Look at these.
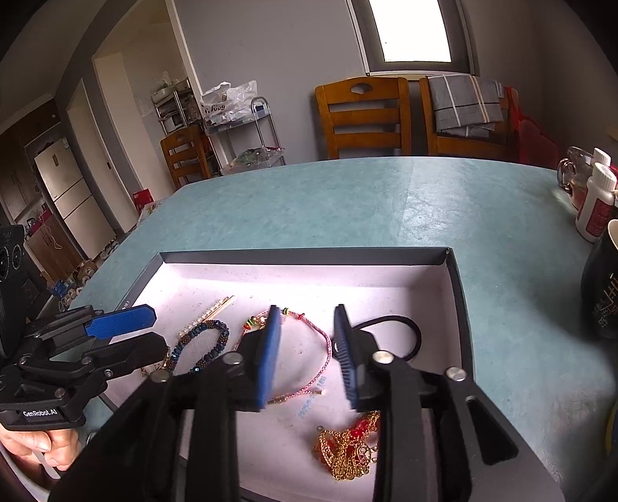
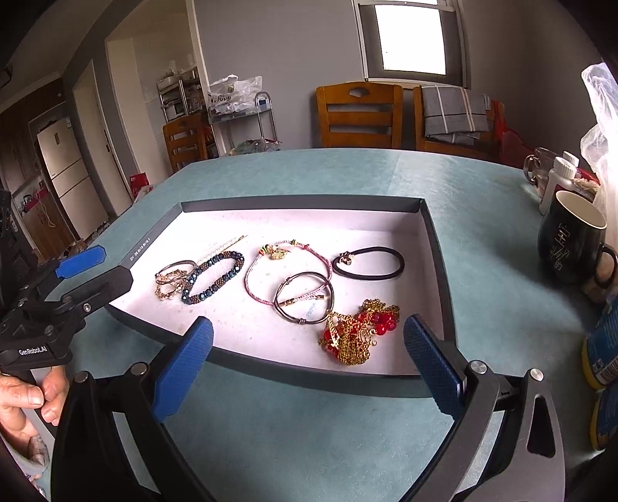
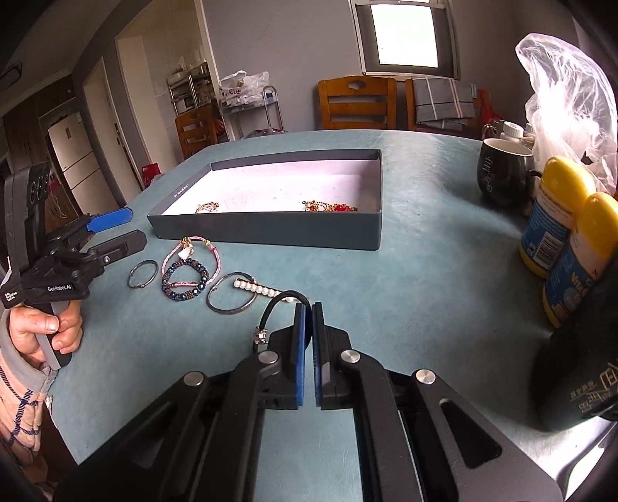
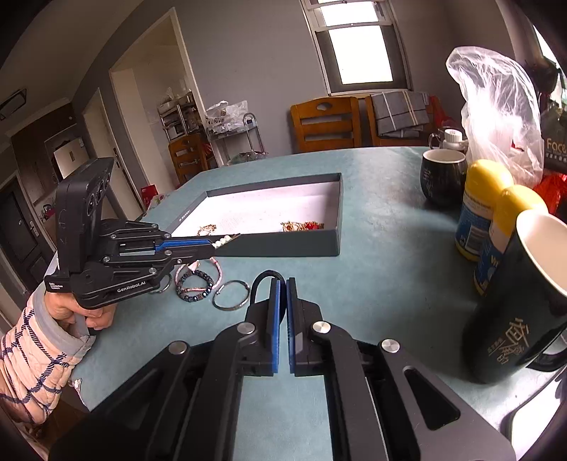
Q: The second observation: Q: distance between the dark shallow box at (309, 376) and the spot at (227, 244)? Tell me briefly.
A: The distance is about 18.3 cm.
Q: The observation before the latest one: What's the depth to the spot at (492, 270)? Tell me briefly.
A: The camera is 16.8 cm from the spot at (492, 270).
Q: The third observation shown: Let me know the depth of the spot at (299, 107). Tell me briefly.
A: 121.4 cm from the camera.
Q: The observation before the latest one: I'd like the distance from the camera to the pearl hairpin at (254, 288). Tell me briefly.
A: 19.5 cm or so.
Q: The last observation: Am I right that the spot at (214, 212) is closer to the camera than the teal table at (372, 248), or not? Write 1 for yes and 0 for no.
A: 0
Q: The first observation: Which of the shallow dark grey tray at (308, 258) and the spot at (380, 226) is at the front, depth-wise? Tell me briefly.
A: The shallow dark grey tray at (308, 258) is nearer.
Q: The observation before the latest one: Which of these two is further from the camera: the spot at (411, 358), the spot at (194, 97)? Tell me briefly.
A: The spot at (194, 97), by depth.
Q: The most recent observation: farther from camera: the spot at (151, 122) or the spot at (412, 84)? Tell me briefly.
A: the spot at (151, 122)
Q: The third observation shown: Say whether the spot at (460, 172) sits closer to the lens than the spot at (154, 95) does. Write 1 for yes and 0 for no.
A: 1
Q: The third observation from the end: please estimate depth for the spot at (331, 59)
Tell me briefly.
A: Somewhere near 88.1 cm.
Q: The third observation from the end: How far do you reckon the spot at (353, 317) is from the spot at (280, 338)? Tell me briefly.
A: Somewhere around 5.4 cm.
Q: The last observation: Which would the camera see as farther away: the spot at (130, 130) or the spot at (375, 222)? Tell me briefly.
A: The spot at (130, 130) lies farther out.
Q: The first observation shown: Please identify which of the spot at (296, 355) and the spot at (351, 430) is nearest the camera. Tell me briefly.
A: Looks like the spot at (351, 430).
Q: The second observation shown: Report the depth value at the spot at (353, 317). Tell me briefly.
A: It's about 16.4 cm away.
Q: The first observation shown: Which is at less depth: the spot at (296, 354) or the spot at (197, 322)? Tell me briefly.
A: The spot at (296, 354), by the look of it.
